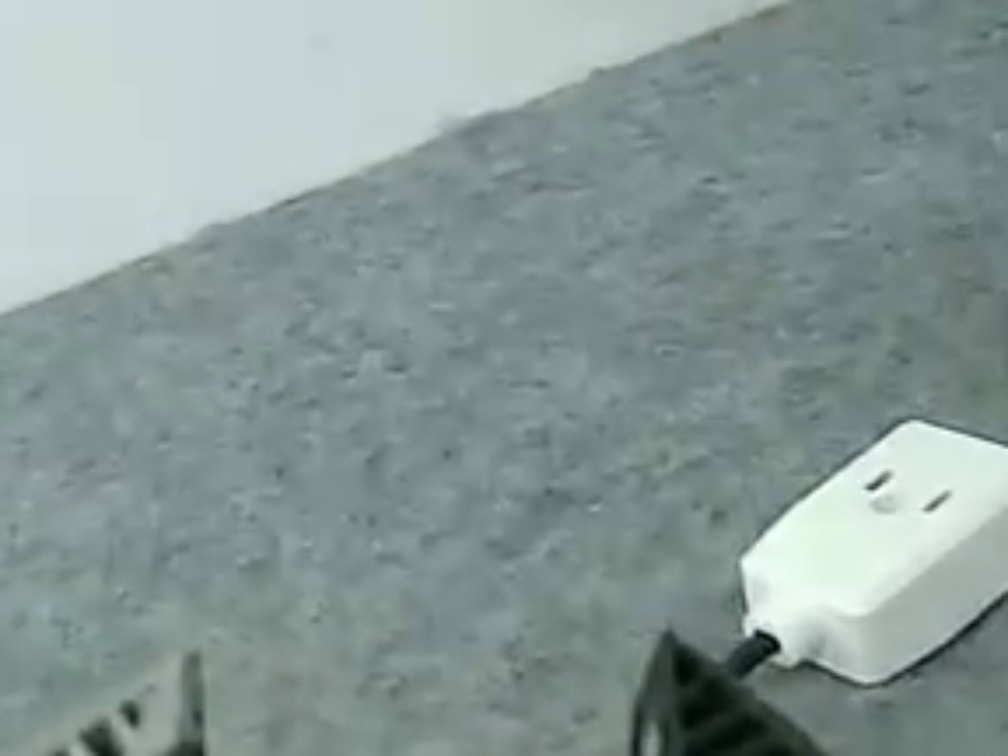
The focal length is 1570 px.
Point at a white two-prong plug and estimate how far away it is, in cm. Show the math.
Location: (936, 523)
Edges: (834, 472), (964, 628)
Apparent span = √((964 − 834)² + (628 − 472)²) = 203 px
True span ≈ 3.2 cm
Depth = focal length × true span / apparent span = 1570 × 3.2 / 203 = 24.7 cm
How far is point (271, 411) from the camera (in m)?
0.372
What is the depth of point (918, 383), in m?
0.305
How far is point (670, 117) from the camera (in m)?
0.413
